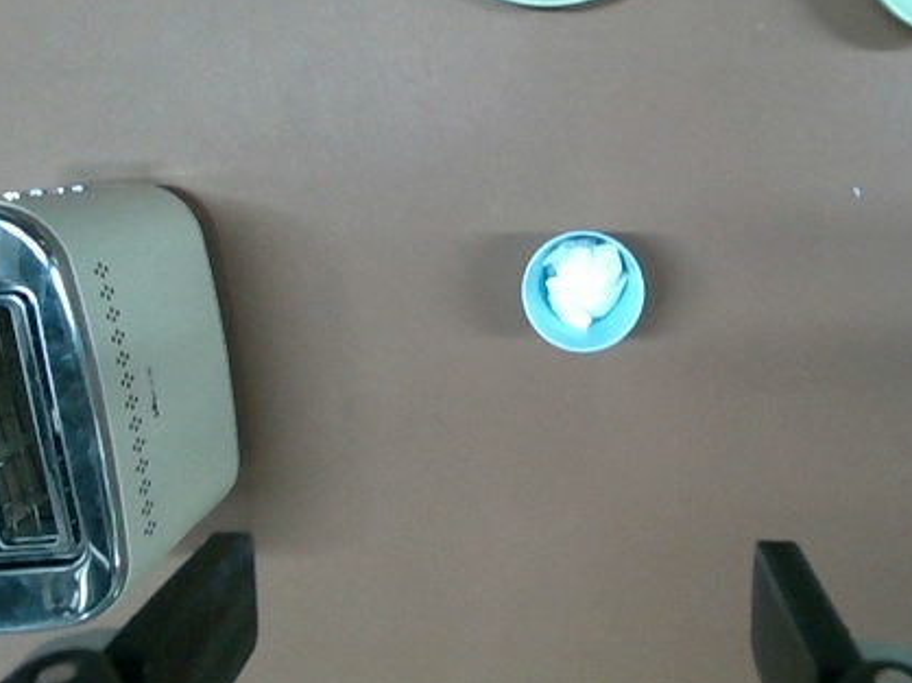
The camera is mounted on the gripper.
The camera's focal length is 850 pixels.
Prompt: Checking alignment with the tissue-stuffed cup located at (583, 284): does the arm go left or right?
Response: right

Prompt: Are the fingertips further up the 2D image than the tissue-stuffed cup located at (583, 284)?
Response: no

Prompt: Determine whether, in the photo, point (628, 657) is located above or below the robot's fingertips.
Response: below

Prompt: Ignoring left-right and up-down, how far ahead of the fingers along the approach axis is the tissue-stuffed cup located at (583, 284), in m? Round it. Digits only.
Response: 0.43

